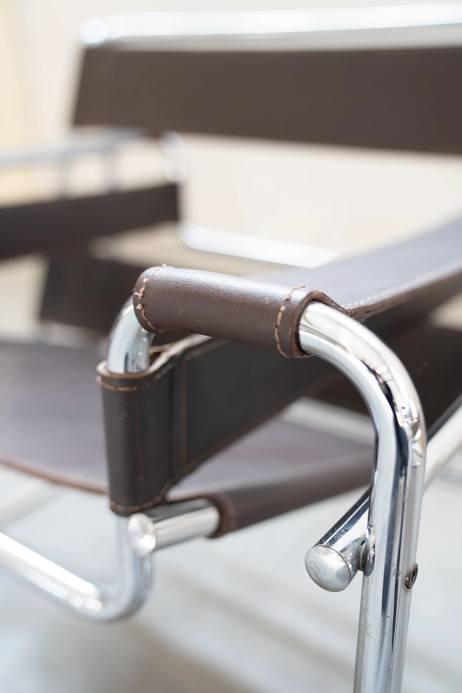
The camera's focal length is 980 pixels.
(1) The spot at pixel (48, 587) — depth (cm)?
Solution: Close to 66.4 centimetres.
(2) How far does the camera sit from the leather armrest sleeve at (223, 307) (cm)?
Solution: Depth: 48.2 centimetres.
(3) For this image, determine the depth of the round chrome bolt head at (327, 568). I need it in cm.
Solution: The depth is 46.4 centimetres.
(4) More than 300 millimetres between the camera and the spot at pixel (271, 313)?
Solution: Yes
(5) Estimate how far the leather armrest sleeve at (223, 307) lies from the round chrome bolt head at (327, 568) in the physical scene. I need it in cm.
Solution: Close to 13.4 centimetres.
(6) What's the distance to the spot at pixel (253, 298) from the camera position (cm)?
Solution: The camera is 47.5 centimetres from the spot at pixel (253, 298).
